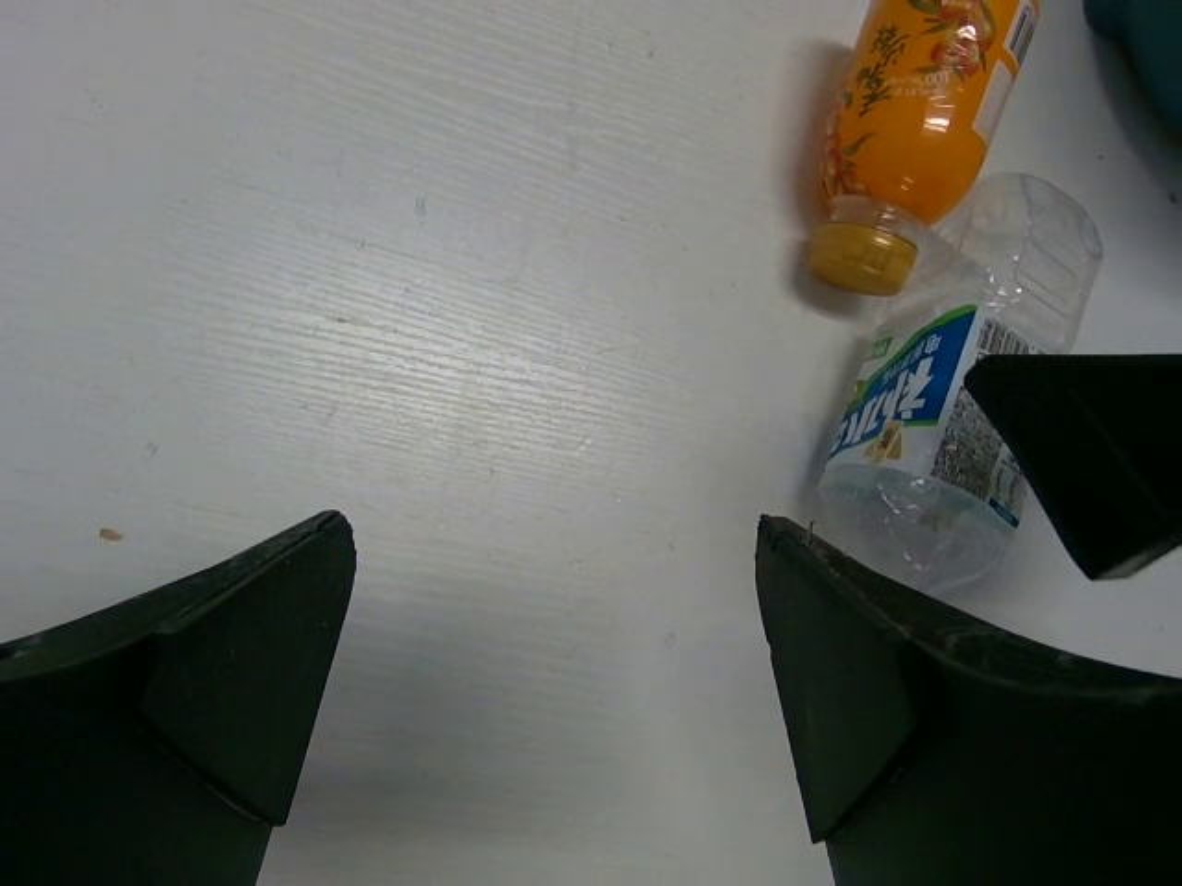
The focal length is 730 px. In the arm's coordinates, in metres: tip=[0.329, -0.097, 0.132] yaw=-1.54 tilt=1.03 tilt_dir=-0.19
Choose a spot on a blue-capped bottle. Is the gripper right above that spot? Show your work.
Blue-capped bottle: at (920, 480)
Spot straight below the gripper: (449, 530)
Offset right in the picture ≈ 0.156 m
Offset up in the picture ≈ 0.017 m
Picture right, in the arm's axes = (cos(yaw), sin(yaw)) = (cos(-1.54), sin(-1.54)) = (0.031, -1.000)
Picture up, in the arm's axes = (-sin(yaw), cos(yaw)) = (1.000, 0.031)
Move = offset right × picture right + offset up × picture up = 0.156 × (0.031, -1.000) + 0.017 × (1.000, 0.031) = (0.022, -0.155) m
Target = tip + move = (0.329, -0.097) + (0.022, -0.155) = (0.351, -0.252) m
Length of the move = √(0.022² + (-0.155)²) = 0.157 m
Lined up (within 0.02 m)? 0.157 ≥ 0.02, so no
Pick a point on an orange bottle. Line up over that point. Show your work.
Orange bottle: at (916, 111)
Spot straight below the gripper: (449, 530)
Offset right in the picture ≈ 0.159 m
Offset up in the picture ≈ 0.155 m
Picture right, in the arm's axes = (cos(yaw), sin(yaw)) = (cos(-1.54), sin(-1.54)) = (0.031, -1.000)
Picture up, in the arm's axes = (-sin(yaw), cos(yaw)) = (1.000, 0.031)
Move = offset right × picture right + offset up × picture up = 0.159 × (0.031, -1.000) + 0.155 × (1.000, 0.031) = (0.160, -0.154) m
Target = tip + move = (0.329, -0.097) + (0.160, -0.154) = (0.489, -0.251) m
Length of the move = √(0.160² + (-0.154)²) = 0.222 m
Lined up before moving (within 0.02 m)? 0.222 ≥ 0.02, so no
